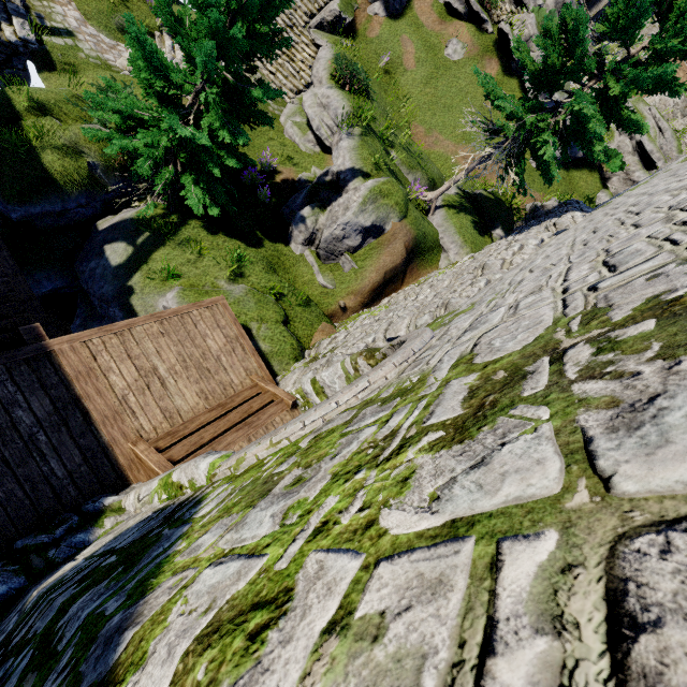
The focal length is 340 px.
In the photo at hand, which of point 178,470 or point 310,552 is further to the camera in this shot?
point 178,470

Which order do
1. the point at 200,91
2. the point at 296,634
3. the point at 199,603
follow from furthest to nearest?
1. the point at 200,91
2. the point at 199,603
3. the point at 296,634

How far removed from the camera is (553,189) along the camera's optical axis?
19.4 m

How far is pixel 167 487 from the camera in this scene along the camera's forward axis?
367 cm

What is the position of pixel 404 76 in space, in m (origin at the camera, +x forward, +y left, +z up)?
(18.08, -3.19, 14.04)

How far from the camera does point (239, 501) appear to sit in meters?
2.01

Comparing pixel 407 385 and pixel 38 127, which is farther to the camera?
pixel 38 127

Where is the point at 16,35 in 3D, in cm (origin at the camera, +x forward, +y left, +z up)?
(1052, 1001, 941)

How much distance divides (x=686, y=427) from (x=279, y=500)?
148cm

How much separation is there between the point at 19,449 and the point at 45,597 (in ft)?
8.93

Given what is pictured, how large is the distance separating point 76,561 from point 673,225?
579 centimetres

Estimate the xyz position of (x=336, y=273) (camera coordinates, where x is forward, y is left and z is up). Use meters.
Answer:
(11.09, 0.23, 2.27)

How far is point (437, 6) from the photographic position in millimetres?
18875

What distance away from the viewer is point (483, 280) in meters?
7.42

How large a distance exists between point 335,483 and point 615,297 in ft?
5.17

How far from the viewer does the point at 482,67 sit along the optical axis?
61.6 ft

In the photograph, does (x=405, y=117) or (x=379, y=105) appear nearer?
(x=379, y=105)

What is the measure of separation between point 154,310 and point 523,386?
945cm

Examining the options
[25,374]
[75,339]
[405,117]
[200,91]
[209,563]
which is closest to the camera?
[209,563]

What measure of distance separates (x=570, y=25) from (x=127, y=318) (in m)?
14.1

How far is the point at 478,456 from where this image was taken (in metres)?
0.99

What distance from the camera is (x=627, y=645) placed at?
15.9 inches

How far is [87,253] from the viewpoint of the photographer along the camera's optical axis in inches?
370
